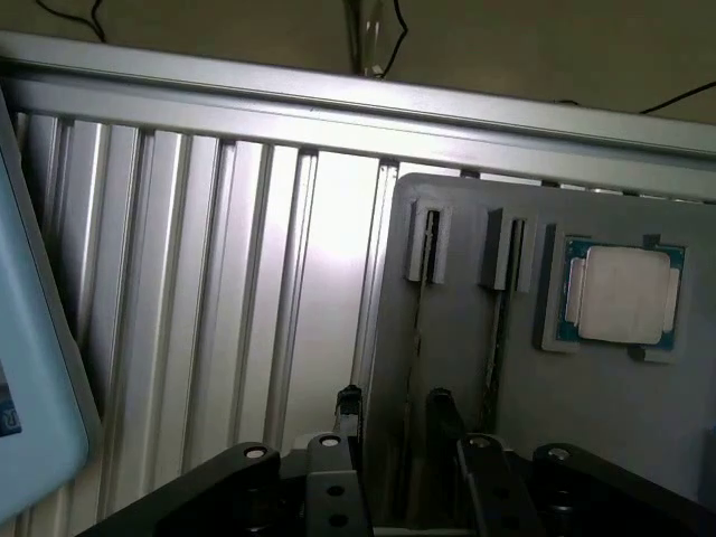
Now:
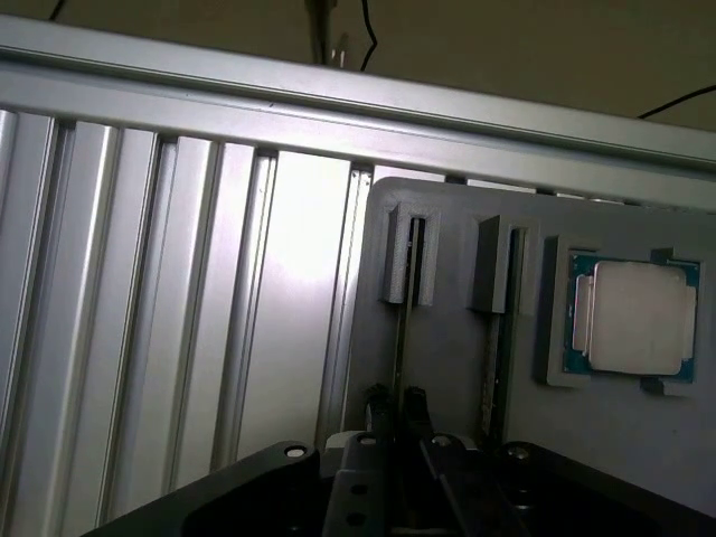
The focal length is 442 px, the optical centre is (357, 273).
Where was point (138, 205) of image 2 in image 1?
[205, 199]
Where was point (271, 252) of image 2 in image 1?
[313, 236]
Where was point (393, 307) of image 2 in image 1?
[413, 283]
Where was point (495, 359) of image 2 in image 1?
[497, 328]
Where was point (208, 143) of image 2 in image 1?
[260, 146]
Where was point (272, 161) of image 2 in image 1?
[313, 159]
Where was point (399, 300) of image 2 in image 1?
[417, 278]
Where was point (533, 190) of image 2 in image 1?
[538, 182]
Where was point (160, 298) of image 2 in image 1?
[225, 274]
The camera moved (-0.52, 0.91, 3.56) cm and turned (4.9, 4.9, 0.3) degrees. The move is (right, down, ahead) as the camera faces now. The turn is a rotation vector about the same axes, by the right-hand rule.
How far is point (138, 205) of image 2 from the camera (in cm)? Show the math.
In image 1: (205, 199)
Lens distortion: small
With the camera's turn undone = (205, 199) rotated by (-4.9, -4.9, -0.3) degrees = (163, 236)
Disparity in y = 236 − 205 = 31 px
Pixels from centre = 236 − 273 = -37 px
Depth = (focal length × move down − pixels from centre × move ahead) ÷ disparity = (442 × 0.91 − (-37) × 3.56) ÷ 31 = (402.22 − (-131.72)) ÷ 31 = 533.94 ÷ 31 = 17.2 cm
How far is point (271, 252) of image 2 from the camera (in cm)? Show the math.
In image 1: (313, 236)
Lens distortion: small
With the camera's turn undone = (313, 236) rotated by (-4.9, -4.9, -0.3) degrees = (275, 274)
Disparity in y = 274 − 252 = 22 px
Pixels from centre = 274 − 273 = 1 px
Depth = (focal length × move down − pixels from centre × move ahead) ÷ disparity = (442 × 0.91 − 1 × 3.56) ÷ 22 = (402.22 − 3.56) ÷ 22 = 398.66 ÷ 22 = 18.1 cm
